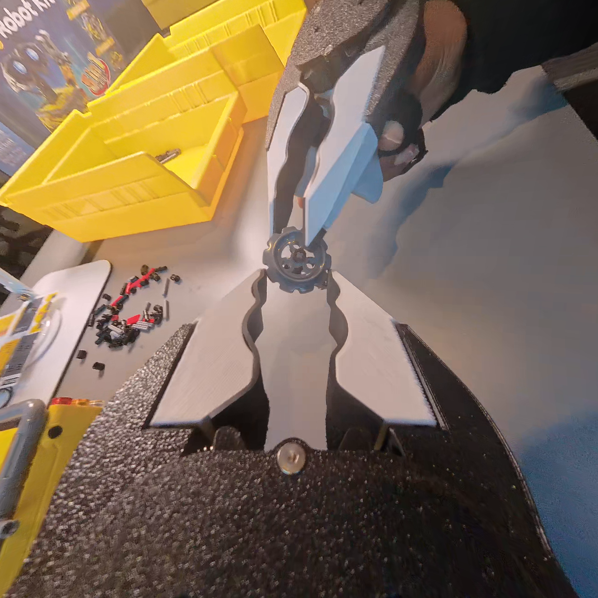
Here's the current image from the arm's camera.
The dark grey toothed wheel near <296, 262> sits 14.2 centimeters from the camera.
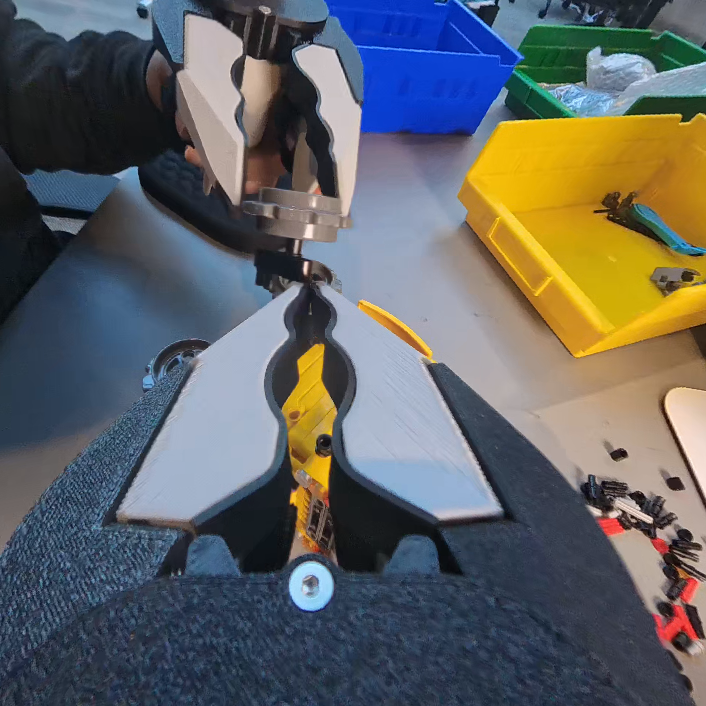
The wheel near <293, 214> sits 12.6 centimeters from the camera.
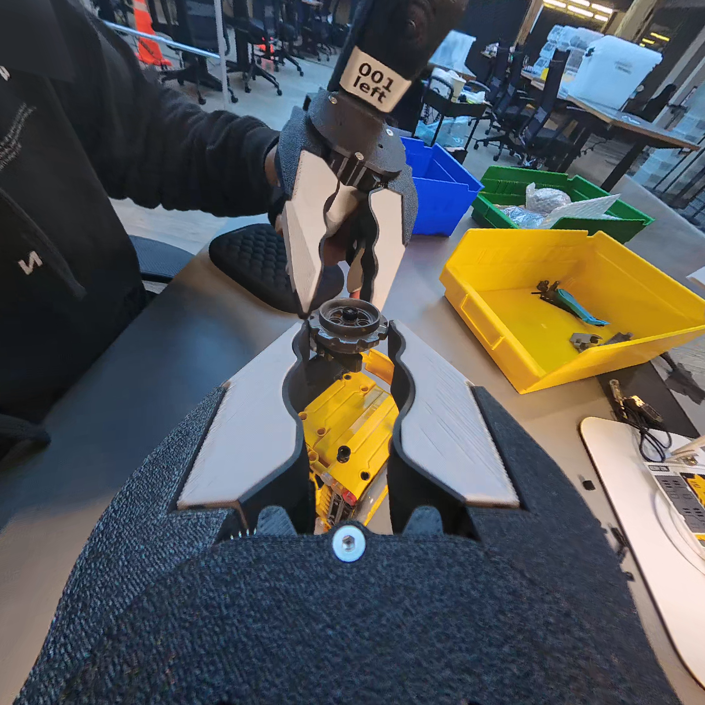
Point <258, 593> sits 4.6 centimeters from the camera.
